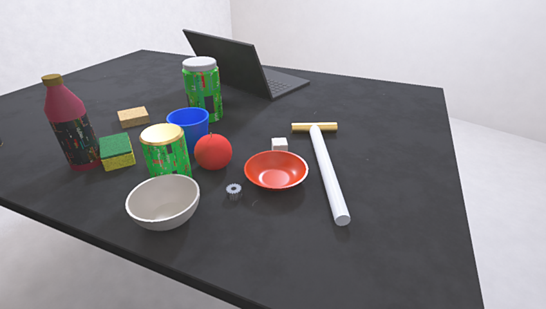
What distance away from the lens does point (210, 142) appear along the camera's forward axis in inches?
22.28

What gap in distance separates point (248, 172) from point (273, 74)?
23.67 inches

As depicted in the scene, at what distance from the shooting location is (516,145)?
2.230m

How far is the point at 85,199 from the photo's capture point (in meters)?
0.531

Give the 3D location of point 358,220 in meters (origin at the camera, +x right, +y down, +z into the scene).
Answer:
(0.142, 0.110, 0.489)

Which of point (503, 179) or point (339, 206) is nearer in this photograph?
point (339, 206)

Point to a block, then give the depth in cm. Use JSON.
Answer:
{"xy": [279, 144], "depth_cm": 62.8}

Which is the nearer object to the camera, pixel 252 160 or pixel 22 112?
pixel 252 160

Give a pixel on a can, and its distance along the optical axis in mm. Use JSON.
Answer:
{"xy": [165, 150], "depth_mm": 493}

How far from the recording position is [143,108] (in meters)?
0.797

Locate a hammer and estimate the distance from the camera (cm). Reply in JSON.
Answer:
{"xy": [326, 167], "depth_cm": 57.2}

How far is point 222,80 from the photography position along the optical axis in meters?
0.994

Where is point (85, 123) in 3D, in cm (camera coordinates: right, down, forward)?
(-36.4, -6.0, 57.1)

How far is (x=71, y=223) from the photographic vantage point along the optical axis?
0.483 meters

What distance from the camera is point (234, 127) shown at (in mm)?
758

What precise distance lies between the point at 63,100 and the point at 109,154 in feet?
0.410

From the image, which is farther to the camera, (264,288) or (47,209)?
(47,209)

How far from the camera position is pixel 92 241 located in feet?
1.546

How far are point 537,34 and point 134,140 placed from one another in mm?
2659

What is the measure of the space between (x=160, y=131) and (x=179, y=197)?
12.3 cm

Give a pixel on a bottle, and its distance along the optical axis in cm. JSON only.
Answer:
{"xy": [71, 125], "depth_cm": 54.8}
